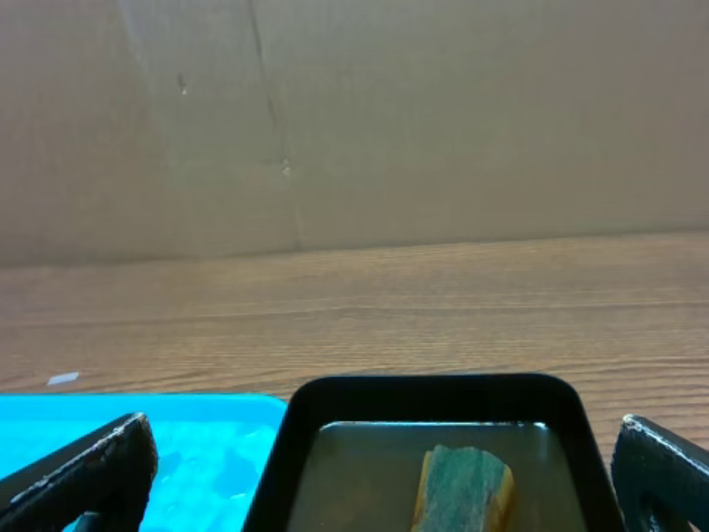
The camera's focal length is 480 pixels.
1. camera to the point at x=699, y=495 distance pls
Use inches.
~3 inches
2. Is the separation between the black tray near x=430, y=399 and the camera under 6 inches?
no
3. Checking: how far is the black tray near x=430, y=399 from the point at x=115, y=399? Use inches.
~10 inches
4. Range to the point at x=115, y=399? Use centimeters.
~40 centimeters
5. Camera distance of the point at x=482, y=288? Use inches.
~20 inches
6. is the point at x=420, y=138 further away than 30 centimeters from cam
yes
